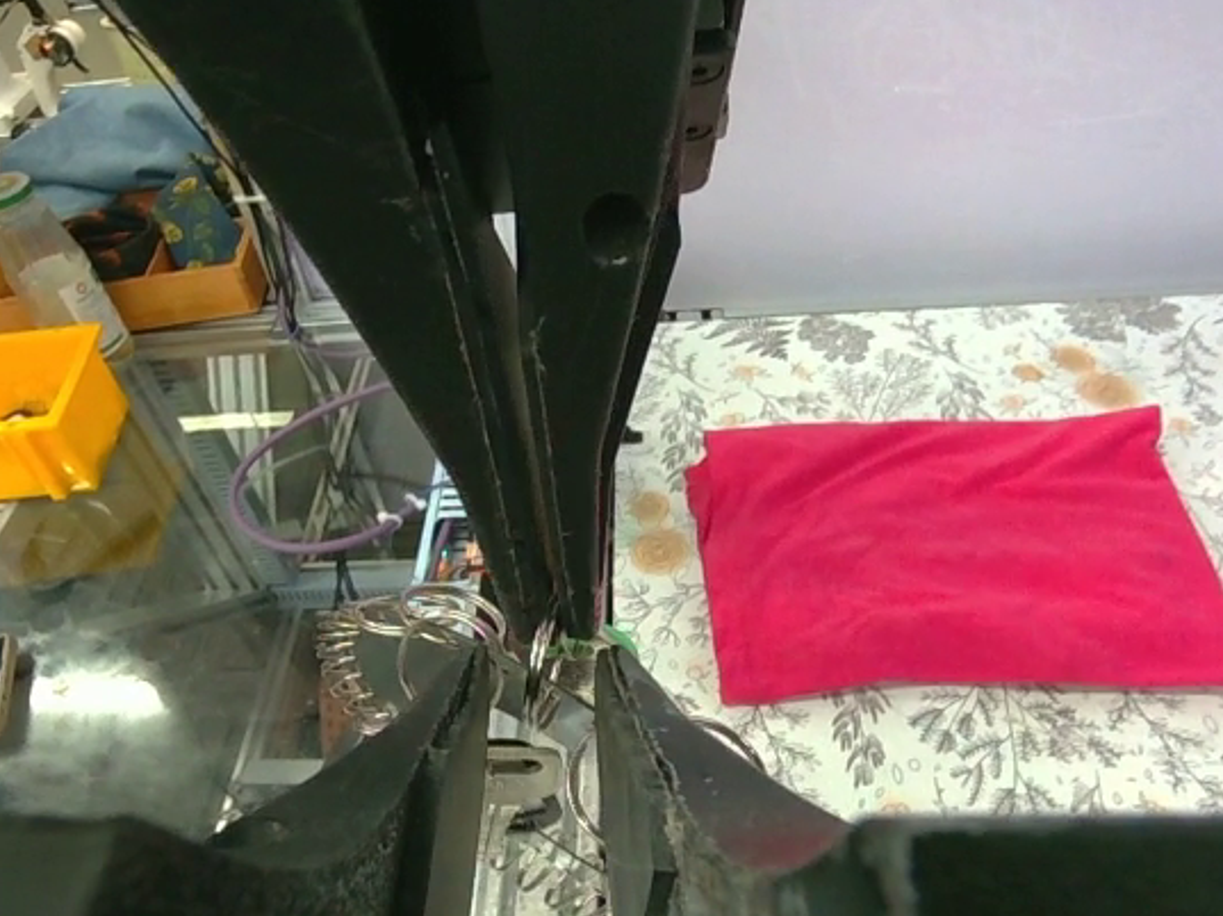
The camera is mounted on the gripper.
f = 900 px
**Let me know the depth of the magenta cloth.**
Roughly 54.8 centimeters

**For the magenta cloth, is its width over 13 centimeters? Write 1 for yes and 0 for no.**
1

